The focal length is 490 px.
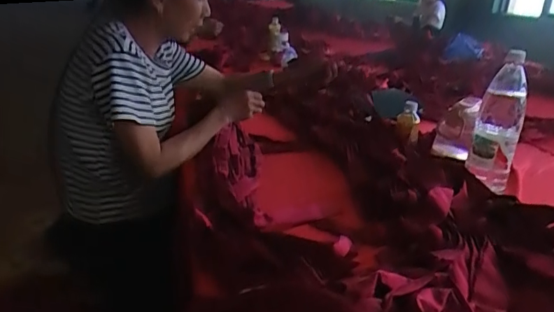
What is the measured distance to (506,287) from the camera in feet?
2.235

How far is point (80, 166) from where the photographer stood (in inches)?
42.99

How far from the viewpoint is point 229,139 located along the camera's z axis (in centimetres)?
112.9

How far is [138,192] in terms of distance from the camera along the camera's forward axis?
1059mm

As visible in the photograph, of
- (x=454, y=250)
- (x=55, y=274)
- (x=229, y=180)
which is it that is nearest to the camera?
(x=454, y=250)

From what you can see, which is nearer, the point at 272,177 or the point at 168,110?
the point at 272,177

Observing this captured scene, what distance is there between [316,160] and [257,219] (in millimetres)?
378

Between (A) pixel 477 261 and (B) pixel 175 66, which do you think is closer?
(A) pixel 477 261

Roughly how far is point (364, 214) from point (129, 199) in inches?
19.75

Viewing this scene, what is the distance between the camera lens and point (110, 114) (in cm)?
102.5

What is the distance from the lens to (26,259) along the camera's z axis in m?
1.256

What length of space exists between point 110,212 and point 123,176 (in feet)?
0.300

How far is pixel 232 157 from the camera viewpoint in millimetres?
1040

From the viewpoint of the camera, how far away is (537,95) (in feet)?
7.713

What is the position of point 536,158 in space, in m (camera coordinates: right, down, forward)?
(0.691, 0.007, 1.310)

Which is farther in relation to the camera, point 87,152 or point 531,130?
point 531,130

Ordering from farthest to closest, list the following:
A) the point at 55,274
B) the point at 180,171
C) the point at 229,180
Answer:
the point at 55,274 → the point at 180,171 → the point at 229,180

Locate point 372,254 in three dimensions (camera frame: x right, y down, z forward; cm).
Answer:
(14.9, 15.4, 76.6)

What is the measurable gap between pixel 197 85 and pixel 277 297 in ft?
2.789

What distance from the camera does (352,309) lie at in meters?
0.480

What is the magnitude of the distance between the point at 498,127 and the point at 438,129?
0.187m

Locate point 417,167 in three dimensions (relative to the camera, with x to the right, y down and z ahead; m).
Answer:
(0.288, 0.024, 1.004)

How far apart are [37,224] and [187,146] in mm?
485
